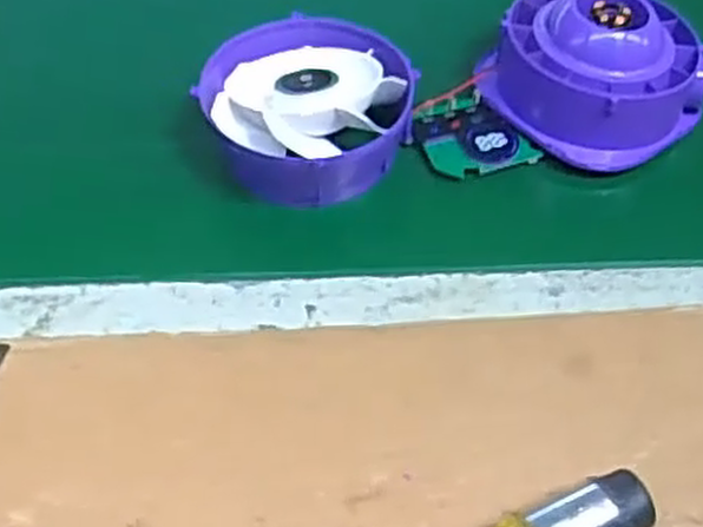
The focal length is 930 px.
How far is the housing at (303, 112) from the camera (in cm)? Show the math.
Edges: (191, 93), (414, 93)
True span ≈ 13.9 cm
Span in the image = 414 − 191 = 223 px
Distance = focal length × true span / span in the image = 930 × 13.9 / 223 = 58.0 cm
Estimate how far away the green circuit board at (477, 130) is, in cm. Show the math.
Edges: (413, 122), (544, 155)
True span ≈ 8.7 cm
Span in the image = √((544 − 413)² + (155 − 122)²) = 135 px
Distance = focal length × true span / span in the image = 930 × 8.7 / 135 = 59.9 cm
